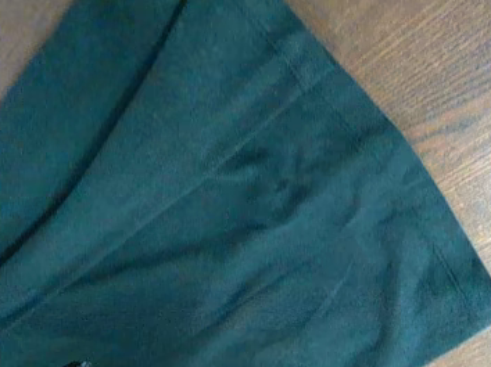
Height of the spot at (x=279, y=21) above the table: 0.0 centimetres
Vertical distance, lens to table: 29.5 centimetres
